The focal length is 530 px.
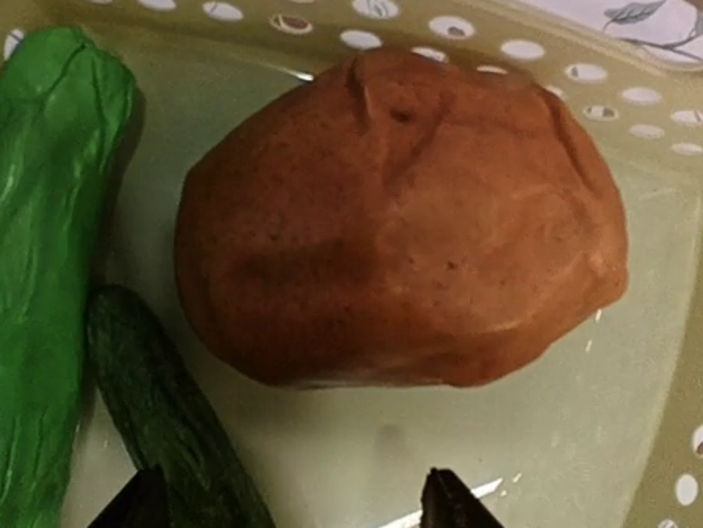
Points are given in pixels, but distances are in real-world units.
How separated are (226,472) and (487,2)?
0.103 meters

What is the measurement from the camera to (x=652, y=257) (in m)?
0.139

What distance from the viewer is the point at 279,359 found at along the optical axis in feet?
0.286

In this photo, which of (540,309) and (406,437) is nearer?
(540,309)

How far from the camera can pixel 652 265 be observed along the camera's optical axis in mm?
139

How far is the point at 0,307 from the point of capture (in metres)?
0.088

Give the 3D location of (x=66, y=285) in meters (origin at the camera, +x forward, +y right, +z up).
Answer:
(0.096, -0.057, -0.005)

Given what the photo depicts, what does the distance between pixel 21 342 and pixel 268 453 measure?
2.56 inches

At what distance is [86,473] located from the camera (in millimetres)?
120

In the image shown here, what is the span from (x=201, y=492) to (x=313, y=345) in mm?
45

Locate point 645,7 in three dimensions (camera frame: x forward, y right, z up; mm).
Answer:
(68, 47, 38)

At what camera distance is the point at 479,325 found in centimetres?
8.2

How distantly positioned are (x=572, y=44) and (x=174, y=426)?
0.348 ft

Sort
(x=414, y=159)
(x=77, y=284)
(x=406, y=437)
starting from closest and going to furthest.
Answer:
(x=414, y=159) → (x=77, y=284) → (x=406, y=437)

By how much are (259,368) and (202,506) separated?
3.6 centimetres

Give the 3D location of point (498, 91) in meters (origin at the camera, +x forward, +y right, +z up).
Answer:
(0.086, 0.026, 0.029)

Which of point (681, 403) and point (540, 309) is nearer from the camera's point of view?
point (540, 309)

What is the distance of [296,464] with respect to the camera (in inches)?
5.04

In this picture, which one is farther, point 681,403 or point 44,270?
point 681,403

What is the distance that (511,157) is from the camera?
0.262 feet

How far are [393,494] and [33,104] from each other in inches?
4.93

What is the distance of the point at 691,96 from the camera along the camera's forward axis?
0.091 meters

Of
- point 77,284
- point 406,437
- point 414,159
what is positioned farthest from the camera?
point 406,437
